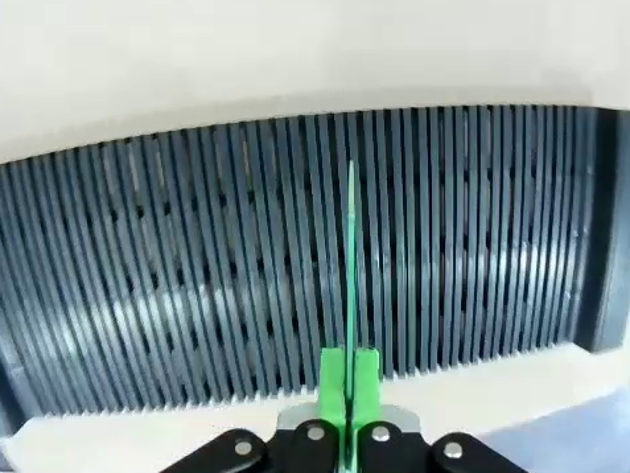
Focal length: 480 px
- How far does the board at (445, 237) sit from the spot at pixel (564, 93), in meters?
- Best guess: 0.136 m.
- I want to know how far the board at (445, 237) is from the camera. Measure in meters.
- It's roughly 0.281 m from the lens.
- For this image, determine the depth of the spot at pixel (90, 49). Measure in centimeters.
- It's 24.0 cm away.
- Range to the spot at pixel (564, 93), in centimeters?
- It's roughly 28.3 cm from the lens.
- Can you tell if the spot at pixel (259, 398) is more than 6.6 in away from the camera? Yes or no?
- Yes.
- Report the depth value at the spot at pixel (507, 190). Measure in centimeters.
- About 27.5 cm from the camera.
